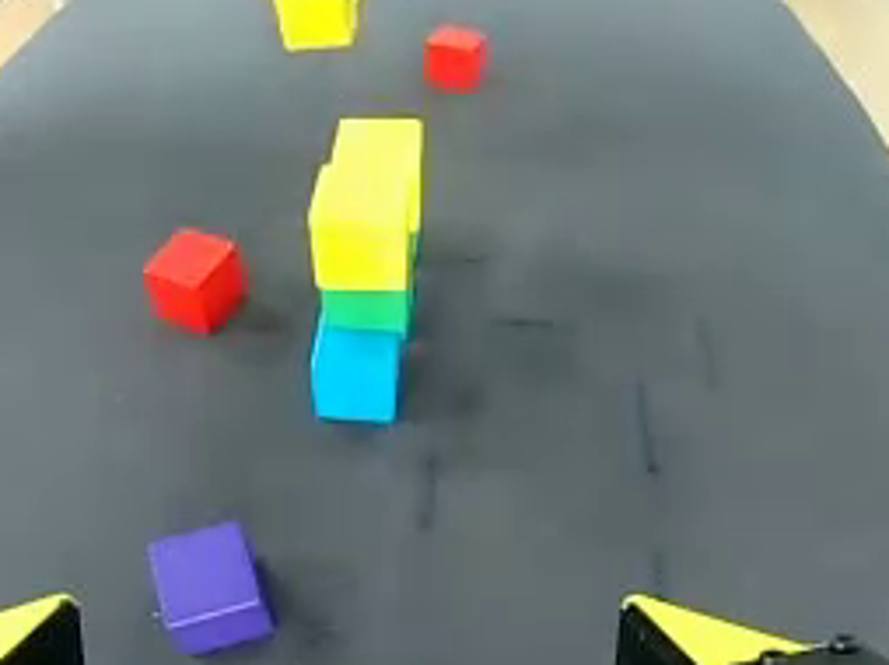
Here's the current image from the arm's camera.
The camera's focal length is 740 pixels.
(1) To reach the red cube near (194,278), does the yellow cube near (358,215) need to go left or right, judging by the image?
Solution: left
(2) Along the horizontal axis of the image, is the yellow cube near (358,215) left or right of the purple cube near (201,568)?
Solution: right
(3) Is the blue cube near (358,365) narrow enough to fit between gripper fingers that open to 6 centimeters?
Solution: yes
(4) Would the robot find the yellow cube near (358,215) too wide for its fingers, which open to 7 centimeters?
Solution: no
(5) The yellow cube near (358,215) won't move. To reach it, does the blue cube near (358,365) go up or down in the image?
Solution: up
(6) Measured against the blue cube near (358,365), does the red cube near (194,278) sit left or right in the frame?
Solution: left
